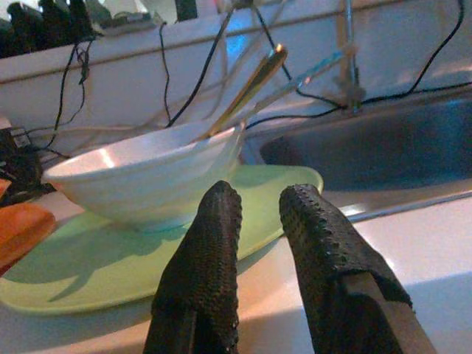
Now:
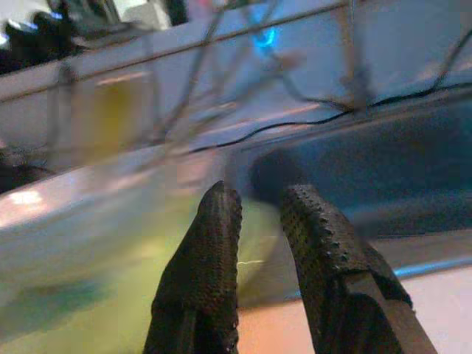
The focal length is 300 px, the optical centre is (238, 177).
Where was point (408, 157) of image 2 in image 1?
[390, 148]
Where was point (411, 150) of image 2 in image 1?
[393, 143]
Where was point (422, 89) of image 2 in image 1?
[401, 91]
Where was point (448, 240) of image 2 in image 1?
[443, 190]
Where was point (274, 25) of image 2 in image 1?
[280, 26]
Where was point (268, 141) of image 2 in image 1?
[271, 130]
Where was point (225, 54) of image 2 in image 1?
[233, 49]
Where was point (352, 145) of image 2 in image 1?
[344, 136]
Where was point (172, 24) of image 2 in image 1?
[183, 18]
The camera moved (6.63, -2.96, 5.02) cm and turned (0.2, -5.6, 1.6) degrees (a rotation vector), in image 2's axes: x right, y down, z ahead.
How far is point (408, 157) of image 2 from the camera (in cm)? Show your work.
Match in image 1: (390, 148)
Lens distortion: small
Without the rotation = (390, 148) rotated by (-0.2, 5.6, -1.6) degrees = (428, 143)
Shift in x = 428 - 408 = 20 px
Pixels from centre = 428 - 238 = 190 px
Depth = (focal length * move right - pixels from centre * move ahead) / shift = (300 * 6.63 - 190 * 5.02) / 20 = (1989 - 953.8) / 20 = 1035.2 / 20 = 51.8 cm
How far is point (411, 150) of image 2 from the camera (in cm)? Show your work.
Match in image 1: (393, 143)
Lens distortion: small
Without the rotation = (393, 143) rotated by (-0.2, 5.6, -1.6) degrees = (431, 137)
Shift in x = 431 - 411 = 20 px
Pixels from centre = 431 - 238 = 193 px
Depth = (focal length * move right - pixels from centre * move ahead) / shift = (300 * 6.63 - 193 * 5.02) / 20 = (1989 - 968.86) / 20 = 1020.14 / 20 = 51.0 cm
